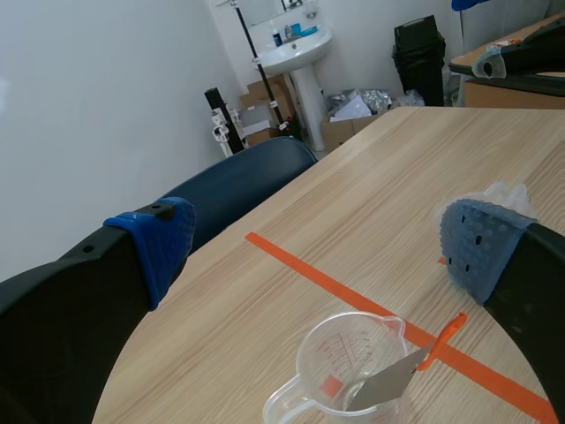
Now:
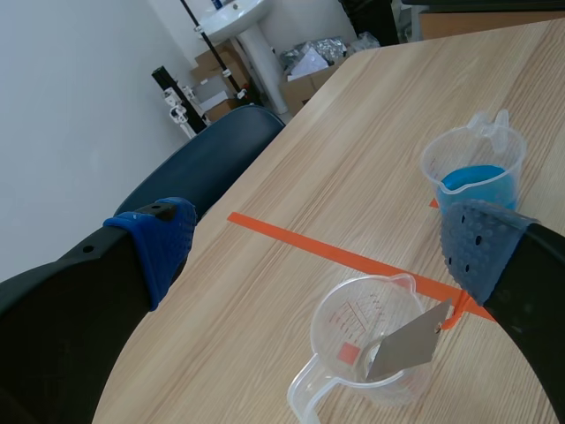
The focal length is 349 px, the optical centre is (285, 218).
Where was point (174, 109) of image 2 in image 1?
[217, 128]
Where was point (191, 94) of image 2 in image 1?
[236, 117]
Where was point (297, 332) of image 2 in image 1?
[287, 356]
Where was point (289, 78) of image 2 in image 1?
[331, 119]
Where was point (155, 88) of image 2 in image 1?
[205, 106]
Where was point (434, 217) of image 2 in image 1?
[440, 274]
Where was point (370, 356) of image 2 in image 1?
[351, 393]
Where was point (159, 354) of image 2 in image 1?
[153, 350]
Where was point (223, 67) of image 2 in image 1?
[272, 98]
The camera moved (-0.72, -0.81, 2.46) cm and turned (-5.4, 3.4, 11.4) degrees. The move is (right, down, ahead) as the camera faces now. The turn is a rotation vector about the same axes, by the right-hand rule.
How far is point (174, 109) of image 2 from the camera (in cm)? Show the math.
Same point in image 1: (217, 128)
Lens distortion: small
Corrected for the turn = (217, 128) rotated by (5.4, -3.4, -11.4) degrees = (173, 109)
Disparity in x = 173 - 174 = -1 px, too small to triangulate
Depth ≈ 170.3 cm
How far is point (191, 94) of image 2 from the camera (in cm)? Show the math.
Same point in image 1: (236, 117)
Lens distortion: small
Corrected for the turn = (236, 117) rotated by (5.4, -3.4, -11.4) degrees = (190, 93)
Disparity in x = 190 - 191 = -1 px, too small to triangulate
Depth ≈ 190.2 cm
